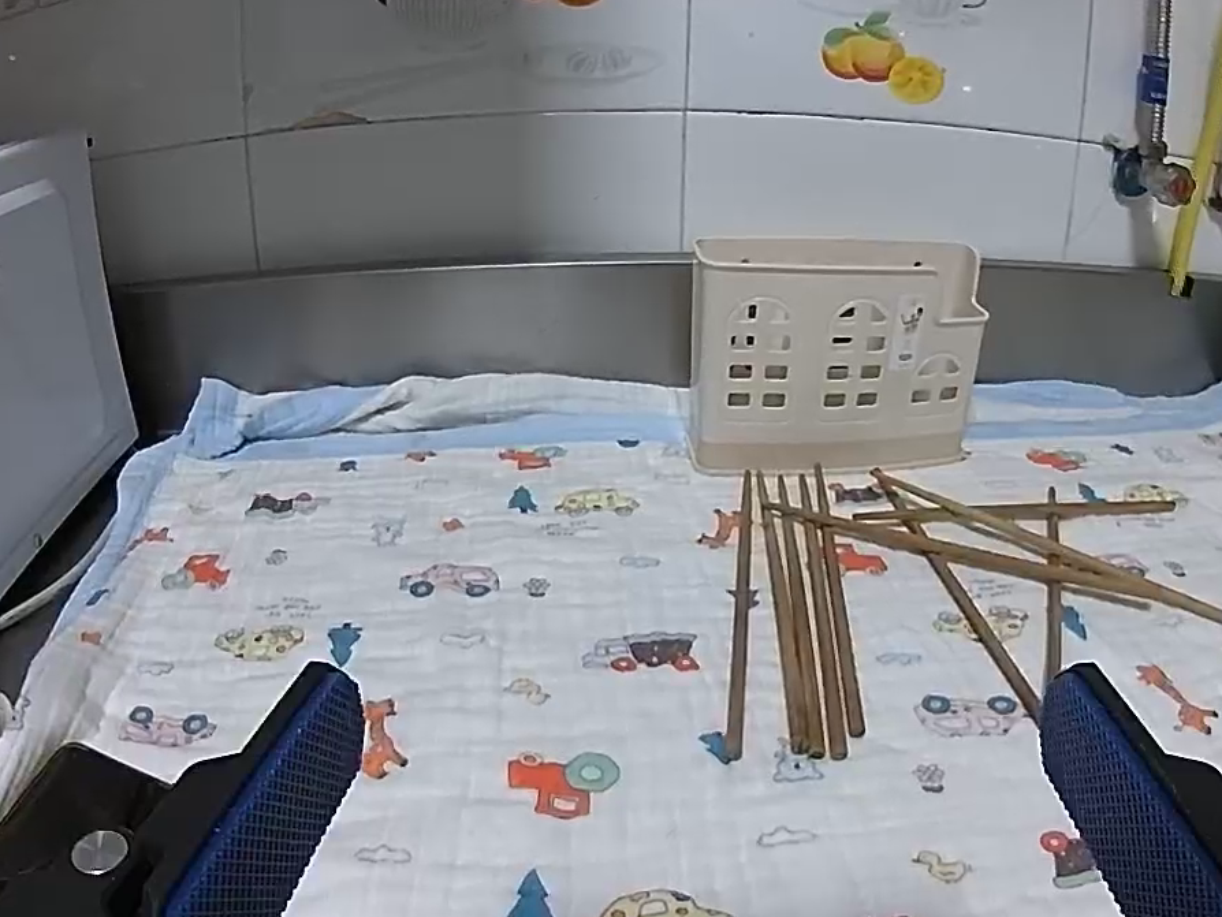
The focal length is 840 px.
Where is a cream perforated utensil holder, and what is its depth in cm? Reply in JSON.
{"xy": [839, 354], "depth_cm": 52.0}
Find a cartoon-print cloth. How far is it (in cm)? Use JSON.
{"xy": [543, 890], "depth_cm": 26.8}
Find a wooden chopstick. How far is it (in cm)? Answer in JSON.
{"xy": [741, 619], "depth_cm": 41.4}
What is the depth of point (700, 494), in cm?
52.7
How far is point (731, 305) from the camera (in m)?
0.499
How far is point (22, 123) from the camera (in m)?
0.482
